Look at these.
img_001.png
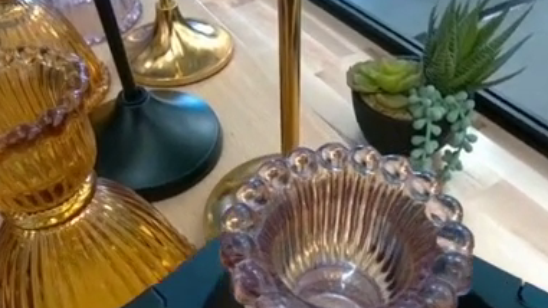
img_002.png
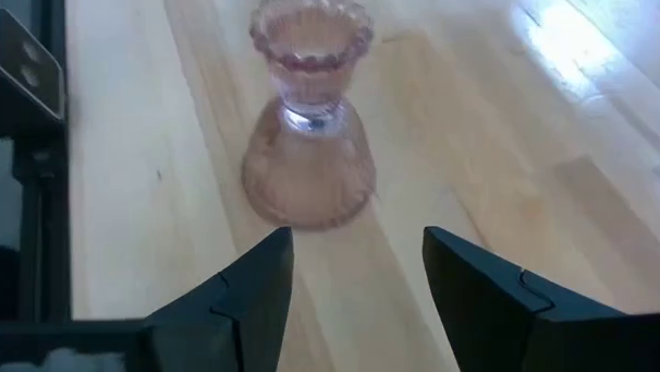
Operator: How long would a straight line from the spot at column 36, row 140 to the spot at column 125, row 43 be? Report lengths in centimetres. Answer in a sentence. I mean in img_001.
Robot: The distance from the spot at column 36, row 140 to the spot at column 125, row 43 is 19.6 cm.
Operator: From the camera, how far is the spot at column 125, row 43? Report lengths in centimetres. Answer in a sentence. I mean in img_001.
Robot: The distance from the camera to the spot at column 125, row 43 comes out to 27.4 cm.
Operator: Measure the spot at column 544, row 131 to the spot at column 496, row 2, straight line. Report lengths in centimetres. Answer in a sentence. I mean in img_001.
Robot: Measured in 3D, the distance from the spot at column 544, row 131 to the spot at column 496, row 2 is 232.6 cm.
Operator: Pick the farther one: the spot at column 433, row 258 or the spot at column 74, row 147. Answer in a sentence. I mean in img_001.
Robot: Of the spot at column 433, row 258 and the spot at column 74, row 147, the one sitting further away is the spot at column 74, row 147.
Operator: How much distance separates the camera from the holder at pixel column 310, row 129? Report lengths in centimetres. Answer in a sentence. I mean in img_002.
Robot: The z-distance from the camera to the holder at pixel column 310, row 129 is 13.9 cm.
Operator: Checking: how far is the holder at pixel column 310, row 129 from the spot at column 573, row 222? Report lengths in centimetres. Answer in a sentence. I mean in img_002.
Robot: A string stretched from the holder at pixel column 310, row 129 to the spot at column 573, row 222 would measure 14.7 cm.
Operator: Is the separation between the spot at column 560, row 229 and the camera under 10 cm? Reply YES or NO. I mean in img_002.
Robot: NO
